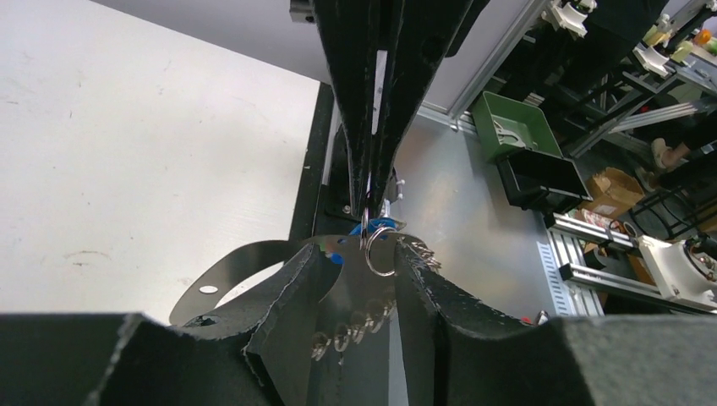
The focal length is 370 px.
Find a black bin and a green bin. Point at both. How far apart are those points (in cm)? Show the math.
Black bin: at (549, 190), depth ≈ 73.5 cm
Green bin: at (511, 123), depth ≈ 97.0 cm
Difference in the image plane ≈ 19.1 cm
Depth difference = 97.0 - 73.5 = 23.5 cm
Straight-line distance = sqrt(difference in the image plane^2 + depth difference^2) = sqrt(19.1^2 + 23.5^2) = 30.3 cm
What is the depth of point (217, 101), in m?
0.64
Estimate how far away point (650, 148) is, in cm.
278.8
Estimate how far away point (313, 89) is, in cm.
75.9
